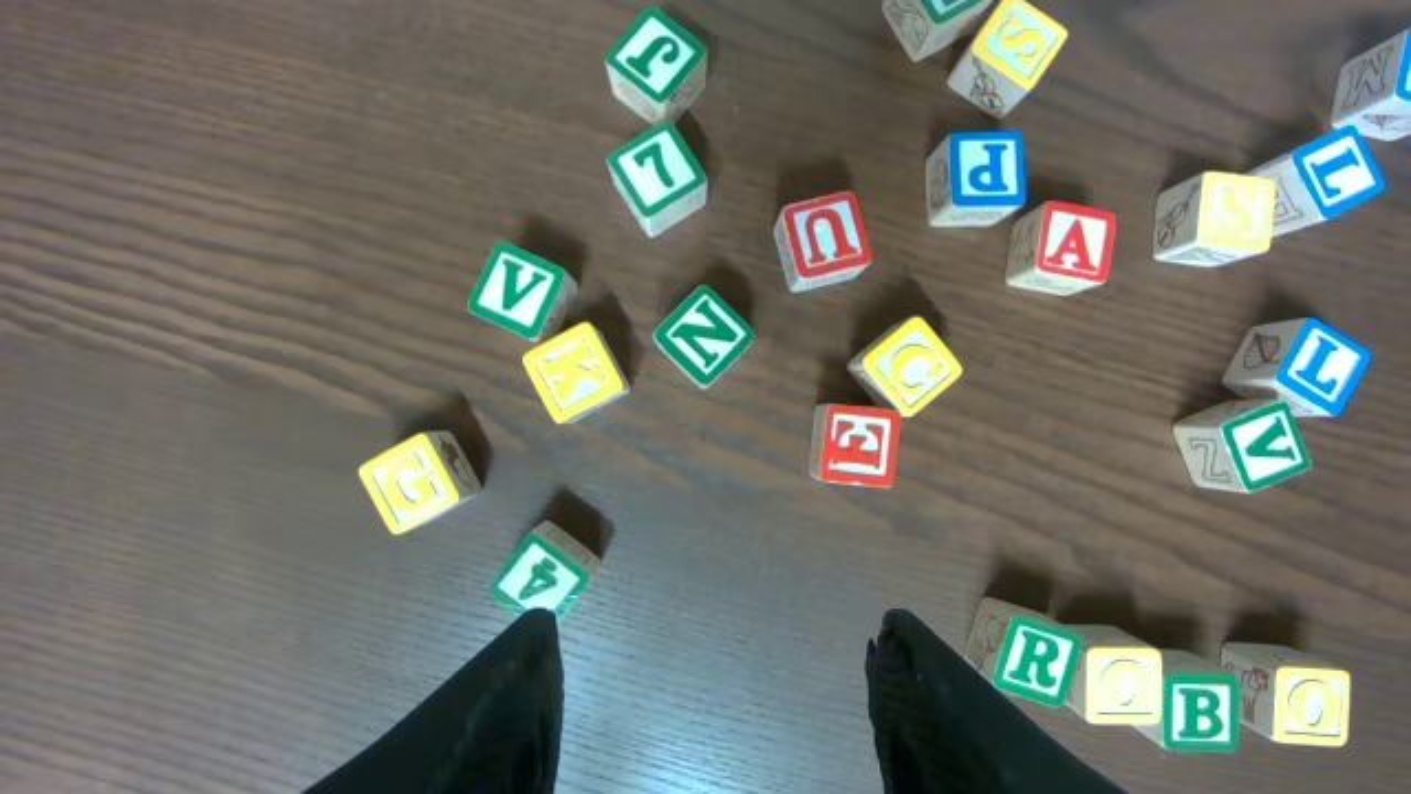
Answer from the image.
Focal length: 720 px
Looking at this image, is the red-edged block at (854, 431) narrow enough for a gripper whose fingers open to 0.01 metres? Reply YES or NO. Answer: NO
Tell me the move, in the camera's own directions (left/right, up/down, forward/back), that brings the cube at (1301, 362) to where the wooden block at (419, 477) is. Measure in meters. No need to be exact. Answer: Left by 0.35 metres; down by 0.04 metres; back by 0.01 metres
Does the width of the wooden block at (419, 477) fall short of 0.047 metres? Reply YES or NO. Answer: YES
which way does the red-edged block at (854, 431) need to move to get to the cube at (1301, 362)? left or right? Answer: Right
